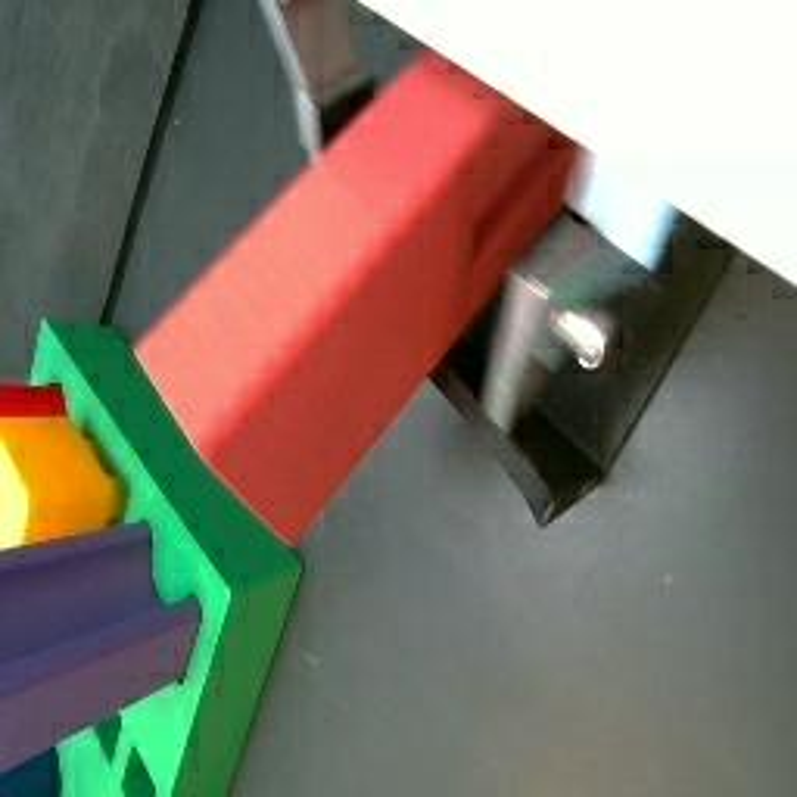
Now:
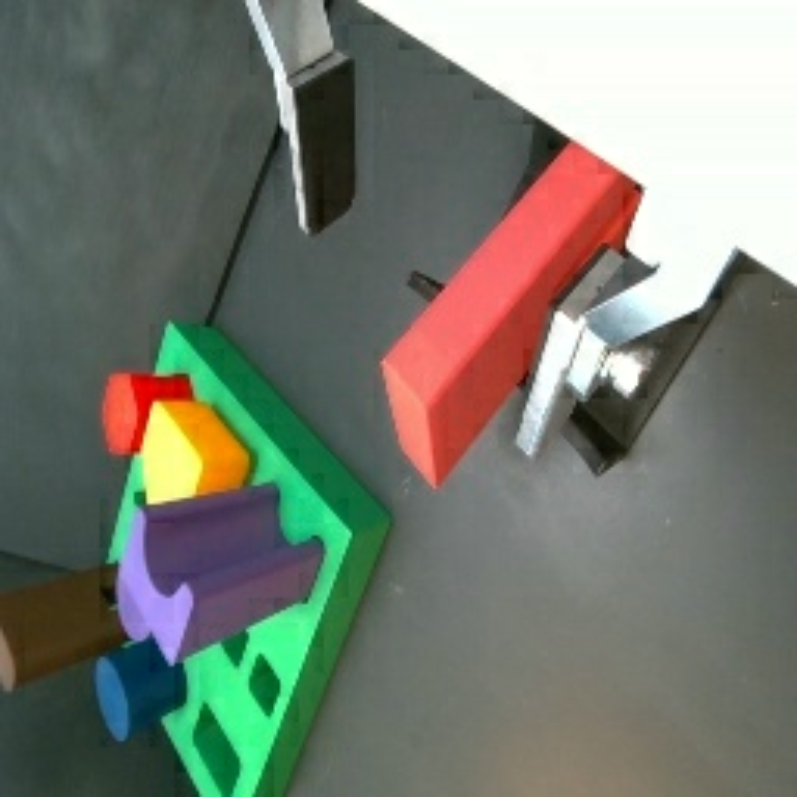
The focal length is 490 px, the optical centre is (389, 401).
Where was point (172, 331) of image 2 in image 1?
[46, 330]
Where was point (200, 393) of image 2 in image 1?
[72, 407]
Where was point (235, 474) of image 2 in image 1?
[96, 511]
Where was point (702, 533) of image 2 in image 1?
[719, 598]
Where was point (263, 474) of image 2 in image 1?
[134, 510]
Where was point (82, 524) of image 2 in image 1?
out of view
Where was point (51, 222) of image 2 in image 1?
out of view
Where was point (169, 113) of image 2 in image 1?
[28, 54]
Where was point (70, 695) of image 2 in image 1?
out of view
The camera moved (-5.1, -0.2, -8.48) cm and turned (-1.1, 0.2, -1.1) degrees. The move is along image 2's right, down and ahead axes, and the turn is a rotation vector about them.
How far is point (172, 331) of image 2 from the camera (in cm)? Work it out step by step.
Match in image 1: (46, 330)
Lens distortion: small, but non-square pixels can throw off triangulation
Depth ≈ 41.5 cm
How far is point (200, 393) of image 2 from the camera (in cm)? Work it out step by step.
Match in image 1: (72, 407)
Lens distortion: small
With the camera's turn undone = (72, 407) rotated by (1.1, -0.2, 1.1) degrees = (70, 391)
Parallax in x = 70 - 200 = -130 px
Pixels from centre = 70 - 389 = -319 px
Depth = (focal length * move right - pixels from centre * move ahead) / parallax = (490 * (-5.1) - (-319) * (-8.48)) / (-130) = (-2499 - 2705.12) / (-130) = -5204.12 / (-130) = 40.0 cm
